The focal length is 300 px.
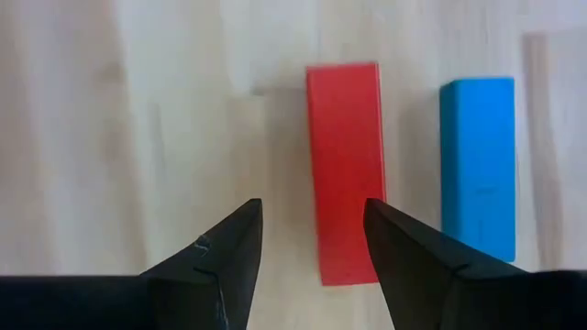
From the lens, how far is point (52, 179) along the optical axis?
0.451ft

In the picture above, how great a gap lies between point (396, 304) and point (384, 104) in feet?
0.281

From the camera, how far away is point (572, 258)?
138mm

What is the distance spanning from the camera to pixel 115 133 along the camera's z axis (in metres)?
0.137

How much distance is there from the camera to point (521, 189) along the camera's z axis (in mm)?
137

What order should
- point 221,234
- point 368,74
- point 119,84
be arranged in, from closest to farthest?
point 221,234
point 368,74
point 119,84

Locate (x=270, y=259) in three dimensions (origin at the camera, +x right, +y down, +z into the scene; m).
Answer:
(-0.010, 0.045, 0.138)

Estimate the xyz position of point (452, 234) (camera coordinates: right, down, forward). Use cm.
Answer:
(6.8, 3.1, 12.6)

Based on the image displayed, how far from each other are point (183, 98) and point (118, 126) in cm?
3.3

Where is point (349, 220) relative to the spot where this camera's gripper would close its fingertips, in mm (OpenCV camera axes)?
(12, 4, 7)

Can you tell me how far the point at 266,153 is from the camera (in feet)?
0.449

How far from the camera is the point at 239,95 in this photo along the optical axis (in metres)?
0.136

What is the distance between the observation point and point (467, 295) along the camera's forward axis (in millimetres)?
56

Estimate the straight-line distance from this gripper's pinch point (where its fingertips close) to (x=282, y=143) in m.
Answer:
0.041

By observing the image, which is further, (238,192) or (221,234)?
(238,192)

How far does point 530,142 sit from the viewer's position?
0.136m

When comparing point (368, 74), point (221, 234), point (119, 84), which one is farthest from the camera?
point (119, 84)

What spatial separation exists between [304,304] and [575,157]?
143mm

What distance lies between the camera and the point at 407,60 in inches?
5.33

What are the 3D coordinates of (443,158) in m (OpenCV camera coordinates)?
(0.067, -0.002, 0.132)

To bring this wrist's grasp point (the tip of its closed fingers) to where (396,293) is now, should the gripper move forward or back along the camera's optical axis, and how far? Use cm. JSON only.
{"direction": "back", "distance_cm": 2.6}

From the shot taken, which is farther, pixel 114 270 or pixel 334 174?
pixel 114 270

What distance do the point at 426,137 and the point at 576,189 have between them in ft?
0.243

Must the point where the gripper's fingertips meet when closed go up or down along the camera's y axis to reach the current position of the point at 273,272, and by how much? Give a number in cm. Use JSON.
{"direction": "down", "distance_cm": 3.3}

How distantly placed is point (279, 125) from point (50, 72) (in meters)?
0.108

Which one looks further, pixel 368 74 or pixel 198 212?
pixel 198 212

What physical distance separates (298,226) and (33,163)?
12.7 centimetres
